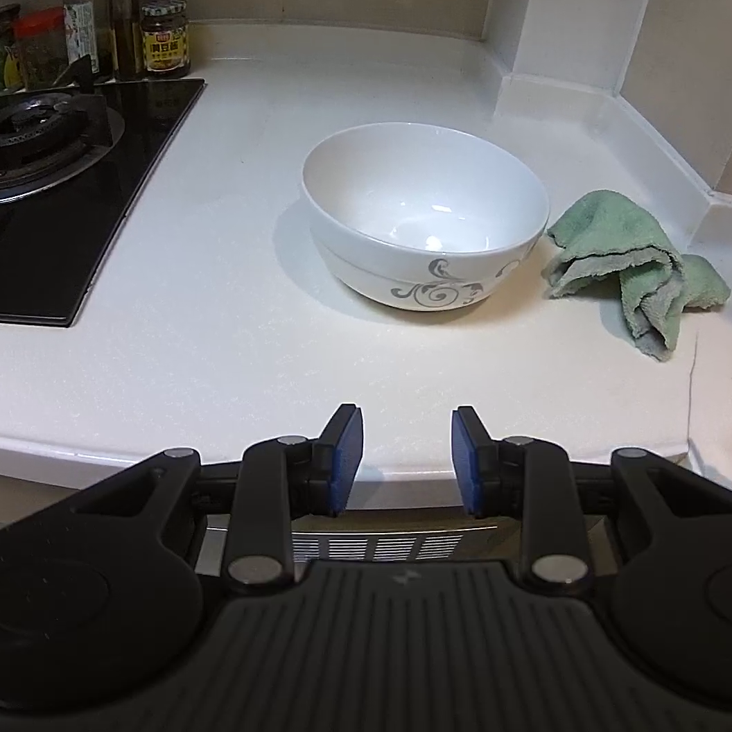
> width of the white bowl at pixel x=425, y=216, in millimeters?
around 147 millimeters
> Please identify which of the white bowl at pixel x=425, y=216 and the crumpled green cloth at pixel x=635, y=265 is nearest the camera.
the crumpled green cloth
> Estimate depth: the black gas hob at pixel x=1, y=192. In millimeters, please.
around 357 millimeters
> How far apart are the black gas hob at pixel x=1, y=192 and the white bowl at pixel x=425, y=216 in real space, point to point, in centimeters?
around 39.0 centimeters
